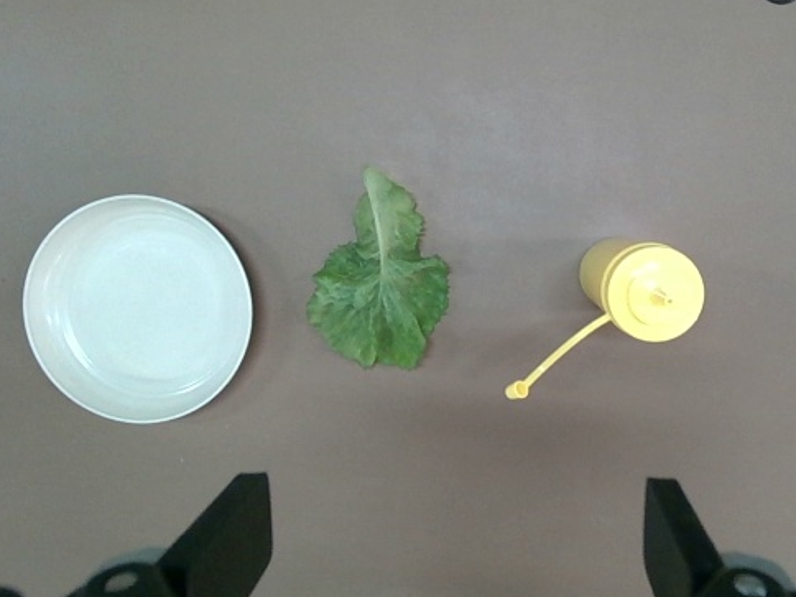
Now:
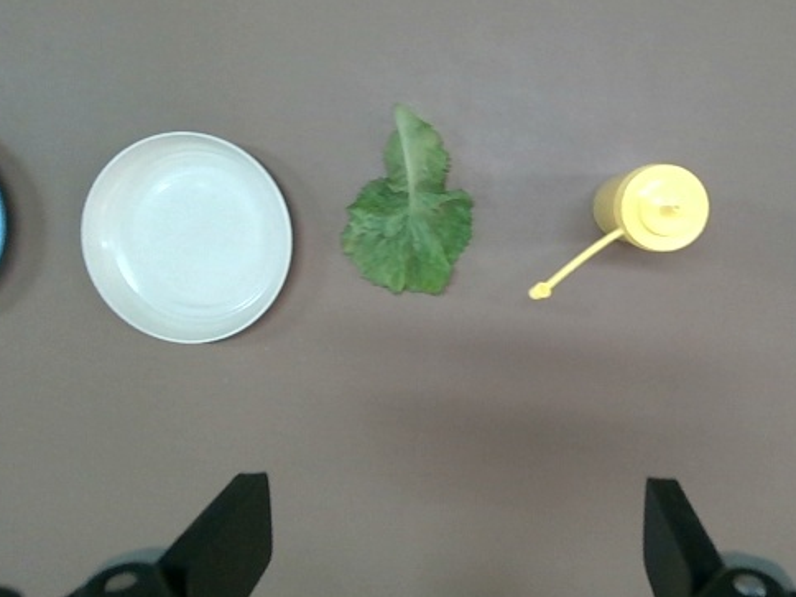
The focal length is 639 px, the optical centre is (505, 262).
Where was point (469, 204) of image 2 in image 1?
[446, 271]
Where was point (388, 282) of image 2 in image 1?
[358, 355]
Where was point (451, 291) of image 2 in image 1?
[427, 365]
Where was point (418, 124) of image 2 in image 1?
[389, 186]
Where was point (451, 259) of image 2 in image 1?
[426, 330]
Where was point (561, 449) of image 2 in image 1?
[547, 534]
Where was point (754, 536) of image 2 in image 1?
out of view
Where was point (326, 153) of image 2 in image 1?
[291, 216]
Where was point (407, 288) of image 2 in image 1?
[378, 362]
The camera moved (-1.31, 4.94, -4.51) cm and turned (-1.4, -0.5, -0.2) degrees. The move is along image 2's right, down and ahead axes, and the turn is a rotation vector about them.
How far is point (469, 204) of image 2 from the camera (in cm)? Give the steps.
Match in image 1: (446, 271)
Lens distortion: small
Without the rotation = (446, 271) rotated by (1.4, 0.5, 0.2) degrees = (452, 255)
Parallax in y = 255 − 204 = 51 px
Pixels from centre = 255 − 262 = -7 px
Depth = (focal length × move down − pixels from centre × move ahead) ÷ parallax = (639 × 4.94 − (-7) × (-4.51)) ÷ 51 = (3156.66 − 31.57) ÷ 51 = 3125.09 ÷ 51 = 61.3 cm
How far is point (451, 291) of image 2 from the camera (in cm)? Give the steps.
Match in image 1: (427, 365)
Lens distortion: small
Without the rotation = (427, 365) rotated by (1.4, 0.5, 0.2) degrees = (433, 349)
Parallax in y = 349 − 291 = 58 px
Pixels from centre = 349 − 262 = 87 px
Depth = (focal length × move down − pixels from centre × move ahead) ÷ parallax = (639 × 4.94 − 87 × (-4.51)) ÷ 58 = (3156.66 − (-392.37)) ÷ 58 = 3549.03 ÷ 58 = 61.2 cm
